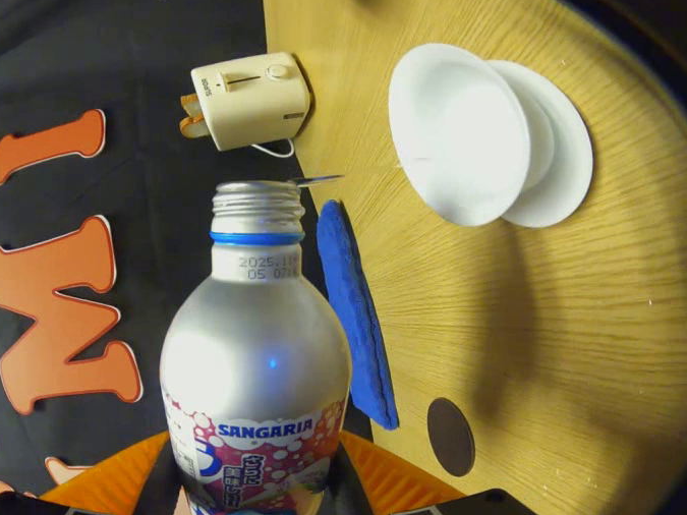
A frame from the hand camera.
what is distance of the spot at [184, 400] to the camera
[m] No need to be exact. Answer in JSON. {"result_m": 0.08}
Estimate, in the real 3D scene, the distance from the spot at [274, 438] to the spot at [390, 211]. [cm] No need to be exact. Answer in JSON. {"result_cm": 29}
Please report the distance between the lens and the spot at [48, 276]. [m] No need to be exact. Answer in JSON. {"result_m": 0.39}
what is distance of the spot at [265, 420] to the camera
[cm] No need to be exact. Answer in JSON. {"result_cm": 8}
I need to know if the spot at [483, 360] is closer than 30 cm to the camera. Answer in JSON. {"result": true}
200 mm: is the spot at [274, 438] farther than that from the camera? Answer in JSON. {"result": false}
